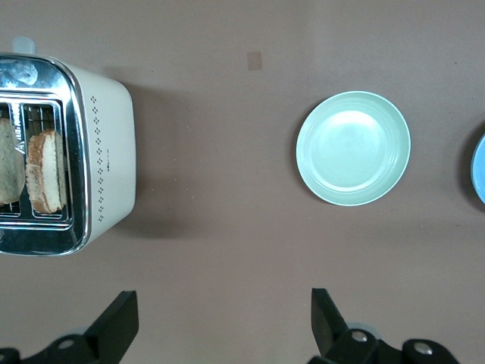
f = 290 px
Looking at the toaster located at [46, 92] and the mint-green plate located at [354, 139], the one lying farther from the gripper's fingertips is the mint-green plate.
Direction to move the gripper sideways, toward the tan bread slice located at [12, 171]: left.
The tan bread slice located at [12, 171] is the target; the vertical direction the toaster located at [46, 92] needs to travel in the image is down.
